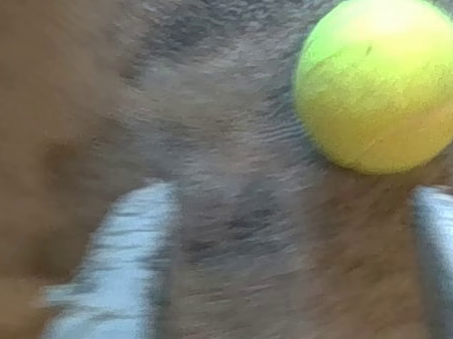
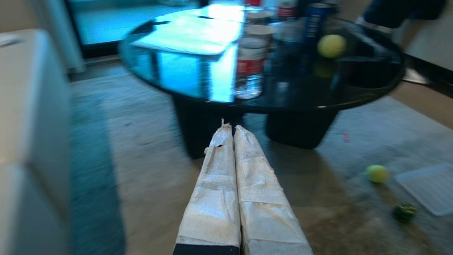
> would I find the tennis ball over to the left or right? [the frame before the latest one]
Right
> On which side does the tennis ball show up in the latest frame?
Right
